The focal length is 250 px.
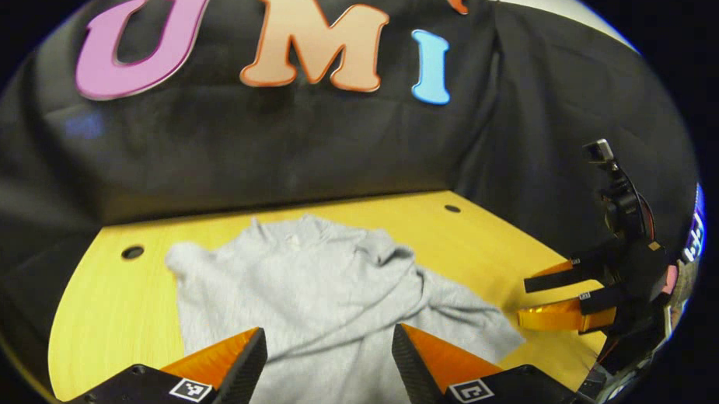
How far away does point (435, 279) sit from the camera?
338 mm

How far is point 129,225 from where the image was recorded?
1.261 feet

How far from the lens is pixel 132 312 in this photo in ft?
0.655

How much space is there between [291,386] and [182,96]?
0.537 meters

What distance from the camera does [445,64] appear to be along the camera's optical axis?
61.0cm

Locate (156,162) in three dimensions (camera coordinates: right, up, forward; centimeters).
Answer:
(-39.5, 10.3, 36.8)

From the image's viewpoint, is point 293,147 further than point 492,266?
Yes

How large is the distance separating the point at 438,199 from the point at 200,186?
67.5cm

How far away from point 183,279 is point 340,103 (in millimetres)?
495

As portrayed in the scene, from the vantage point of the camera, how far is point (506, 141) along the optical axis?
77.6 cm

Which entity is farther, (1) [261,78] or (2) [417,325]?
(1) [261,78]

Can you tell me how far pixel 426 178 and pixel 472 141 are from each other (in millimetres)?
259

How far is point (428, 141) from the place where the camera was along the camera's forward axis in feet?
2.293

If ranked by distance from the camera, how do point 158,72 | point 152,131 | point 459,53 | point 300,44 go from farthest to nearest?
1. point 459,53
2. point 300,44
3. point 152,131
4. point 158,72

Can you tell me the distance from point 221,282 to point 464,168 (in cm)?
83.6

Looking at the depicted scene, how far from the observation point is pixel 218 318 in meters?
0.225

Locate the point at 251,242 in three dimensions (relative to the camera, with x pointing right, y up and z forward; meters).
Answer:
(-0.195, -0.080, 0.415)

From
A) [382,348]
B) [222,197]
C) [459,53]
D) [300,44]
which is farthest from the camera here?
[459,53]

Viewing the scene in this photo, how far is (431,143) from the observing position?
2.318ft

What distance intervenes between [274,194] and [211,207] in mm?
148

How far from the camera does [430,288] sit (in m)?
0.323

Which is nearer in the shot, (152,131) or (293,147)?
(152,131)

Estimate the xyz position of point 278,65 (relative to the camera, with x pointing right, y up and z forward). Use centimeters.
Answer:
(-14.8, 31.3, 40.7)
